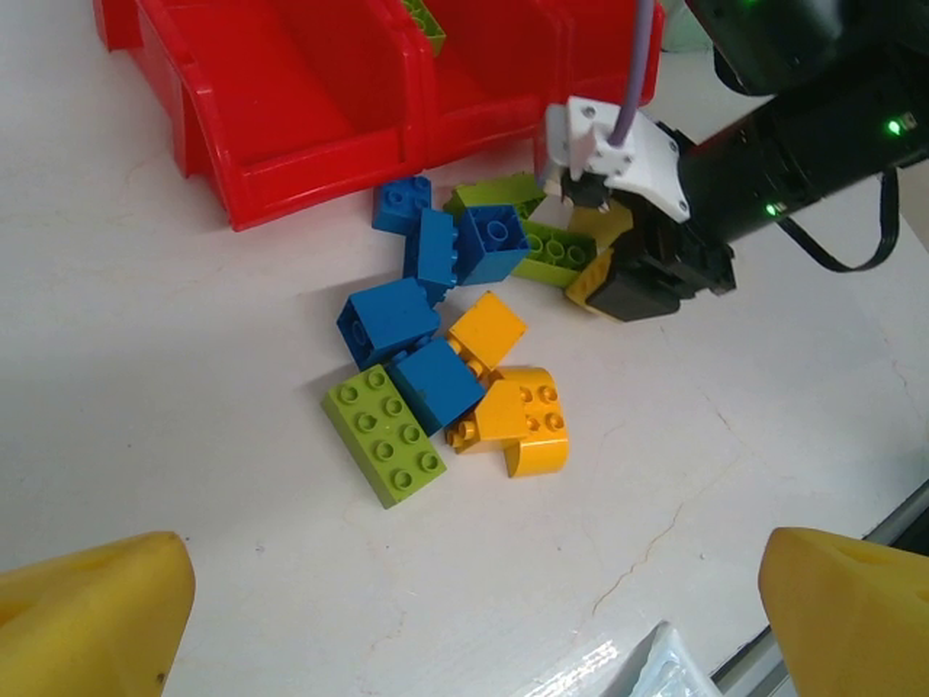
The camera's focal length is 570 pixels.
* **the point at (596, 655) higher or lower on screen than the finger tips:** lower
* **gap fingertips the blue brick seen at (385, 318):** 20.3 cm
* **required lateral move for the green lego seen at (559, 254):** right
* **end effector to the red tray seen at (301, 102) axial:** 31.4 cm
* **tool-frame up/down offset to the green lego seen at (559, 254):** 3.2 cm down
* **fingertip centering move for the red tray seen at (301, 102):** 10.6 cm to the left / 5.7 cm up
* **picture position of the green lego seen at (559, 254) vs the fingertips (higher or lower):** higher
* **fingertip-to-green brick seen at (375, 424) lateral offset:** 4.5 cm to the left
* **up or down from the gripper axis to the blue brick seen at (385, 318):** down
